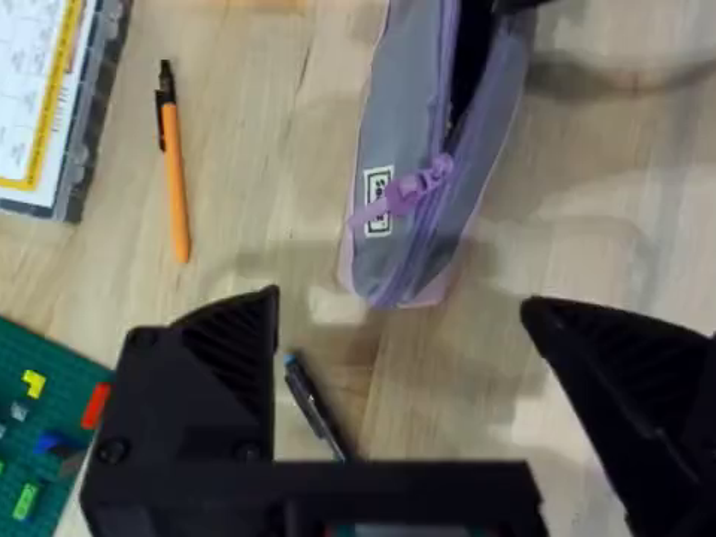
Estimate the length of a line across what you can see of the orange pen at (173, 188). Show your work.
Physical span ≈ 14.4 cm
Edges: (161, 62), (181, 262)
Span in pixels = √((181 − 161)² + (262 − 62)²) = 201 px
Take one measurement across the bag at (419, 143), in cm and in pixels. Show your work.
Physical span ≈ 8.0 cm
Edges: (360, 129), (495, 161)
Span in pixels = √((495 − 360)² + (161 − 129)²) = 139 px
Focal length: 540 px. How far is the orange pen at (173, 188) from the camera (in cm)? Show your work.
Depth = focal length × physical span / span in pixels = 540 × 14.4 / 201 = 38.7 cm
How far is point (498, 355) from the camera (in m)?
0.348
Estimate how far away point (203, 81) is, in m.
0.390
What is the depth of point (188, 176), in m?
0.389
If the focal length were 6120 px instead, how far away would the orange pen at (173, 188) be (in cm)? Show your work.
Depth = focal length × physical span / span in pixels = 6120 × 14.4 / 201 = 438.4 cm
